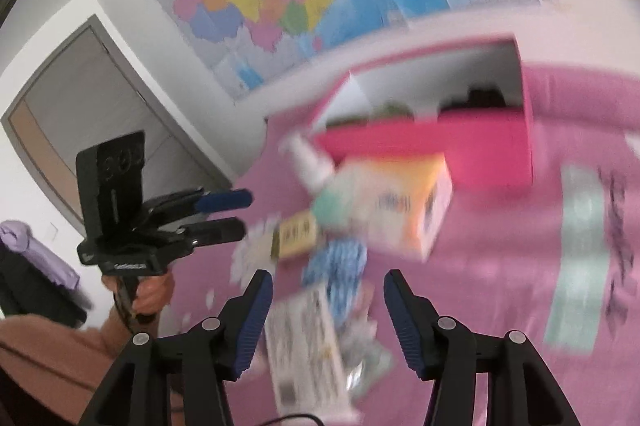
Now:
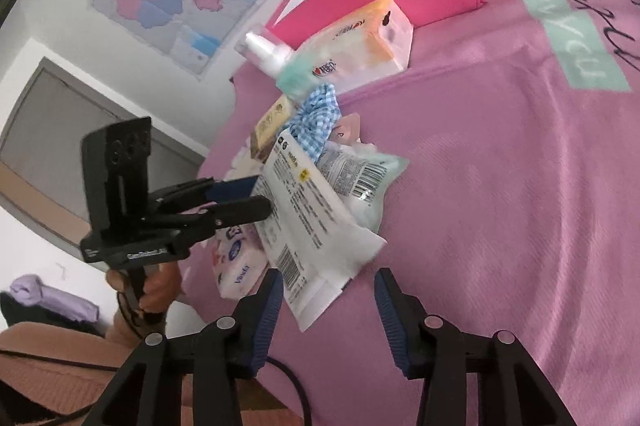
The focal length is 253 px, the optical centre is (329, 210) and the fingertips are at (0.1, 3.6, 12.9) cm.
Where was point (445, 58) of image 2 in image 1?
[463, 264]
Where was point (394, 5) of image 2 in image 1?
[444, 168]
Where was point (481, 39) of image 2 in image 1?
[501, 258]
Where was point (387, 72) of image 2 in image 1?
[411, 253]
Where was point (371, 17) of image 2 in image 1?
[416, 201]
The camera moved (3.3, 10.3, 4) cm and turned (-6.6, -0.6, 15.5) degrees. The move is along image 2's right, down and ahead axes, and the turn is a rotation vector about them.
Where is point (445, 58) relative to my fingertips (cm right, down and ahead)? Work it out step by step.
In image 1: (463, 264)
Lens distortion: too large to triangulate
Depth by eye ≈ 14.6 cm
Right of the camera ≈ 8.5 cm
Down from the camera ≈ -11.2 cm
Offset = (right, down, depth) − fingertips = (8.5, -11.2, 14.6) − (0.1, 3.6, 12.9) = (8.4, -14.8, 1.7) cm
Between the fingers? no
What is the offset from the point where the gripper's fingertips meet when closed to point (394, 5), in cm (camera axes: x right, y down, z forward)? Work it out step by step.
In image 1: (444, 168)
Lens distortion: too large to triangulate
Depth by eye ≈ 17.4 cm
Right of the camera ≈ 6.2 cm
Down from the camera ≈ -19.5 cm
Offset = (right, down, depth) − fingertips = (6.2, -19.5, 17.4) − (0.1, 3.6, 12.9) = (6.1, -23.1, 4.5) cm
Between the fingers? no
